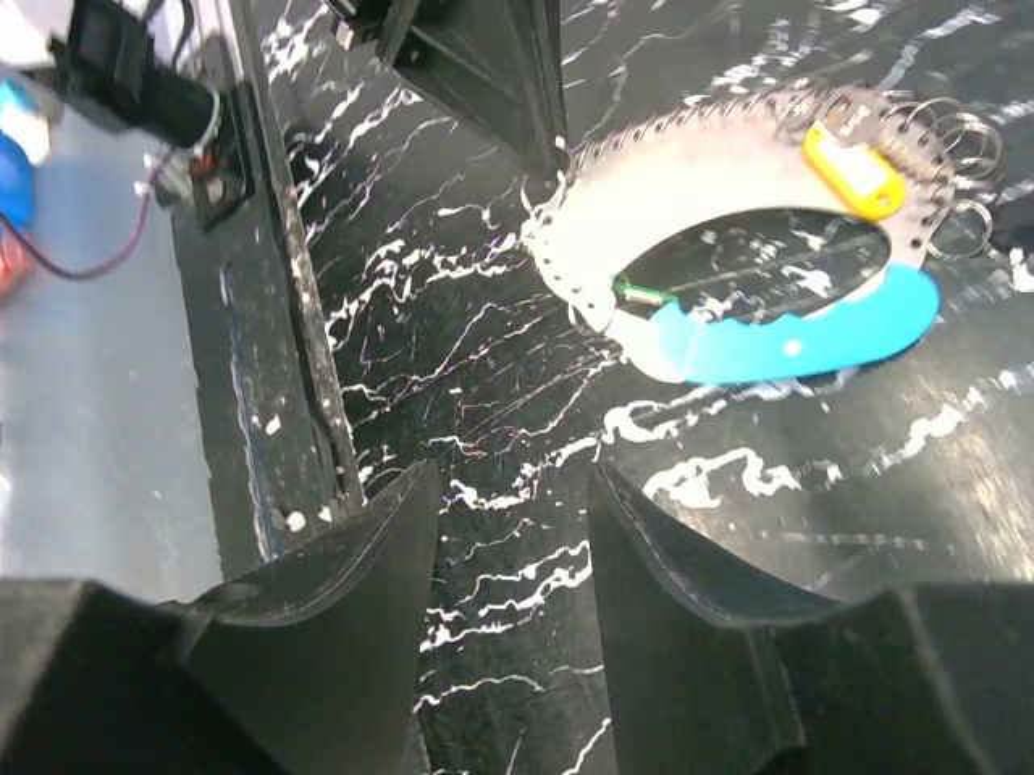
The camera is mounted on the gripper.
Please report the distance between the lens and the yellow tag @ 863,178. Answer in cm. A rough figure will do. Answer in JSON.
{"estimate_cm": 26}
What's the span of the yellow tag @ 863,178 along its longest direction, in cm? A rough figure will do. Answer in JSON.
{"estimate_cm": 5}
